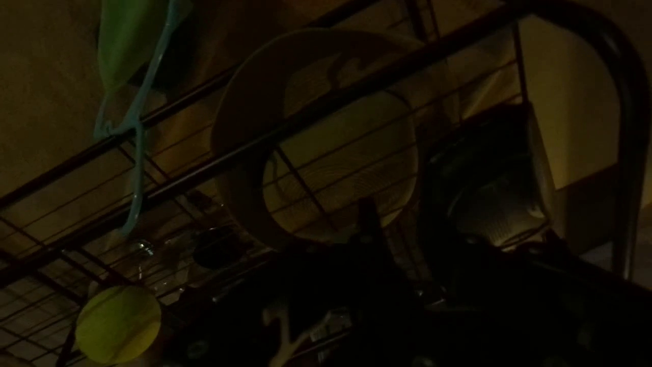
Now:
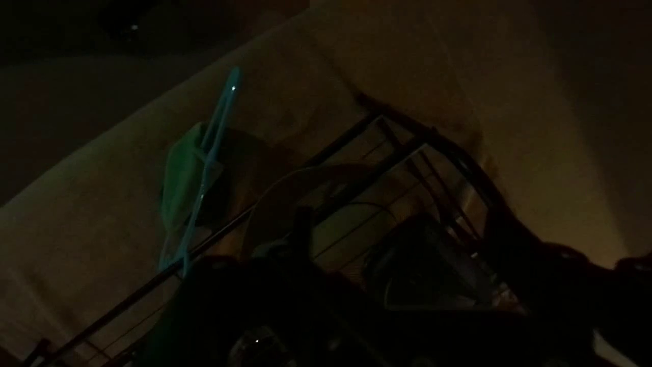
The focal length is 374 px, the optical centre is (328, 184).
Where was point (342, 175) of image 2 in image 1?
[357, 47]
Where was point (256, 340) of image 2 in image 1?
[212, 228]
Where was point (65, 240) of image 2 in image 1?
out of view
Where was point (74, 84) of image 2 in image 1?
out of view
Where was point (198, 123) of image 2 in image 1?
out of view
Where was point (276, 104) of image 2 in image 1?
out of view
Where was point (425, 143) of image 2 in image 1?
[530, 15]
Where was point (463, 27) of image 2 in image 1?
out of view
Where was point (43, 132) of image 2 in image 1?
out of view
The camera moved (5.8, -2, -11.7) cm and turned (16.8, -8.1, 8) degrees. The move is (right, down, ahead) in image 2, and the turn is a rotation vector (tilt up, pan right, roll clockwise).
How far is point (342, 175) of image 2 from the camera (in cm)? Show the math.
Same point in image 1: (357, 47)
Lens distortion: small
Corrected for the turn = (357, 47) rotated by (-16.8, 8.1, -8) degrees = (397, 155)
Shift in x = 397 - 342 = 55 px
Pixels from centre = 397 - 328 = 69 px
Depth = (focal length * move right - pixels from centre * move ahead) / shift = (374 * 5.8 - 69 * (-11.7)) / 55 = (2169.2 - (-807.3)) / 55 = 2976.5 / 55 = 54.1 cm
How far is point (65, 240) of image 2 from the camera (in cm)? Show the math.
Same point in image 1: out of view, so can't triangulate
Estimated depth ~ 67.5 cm
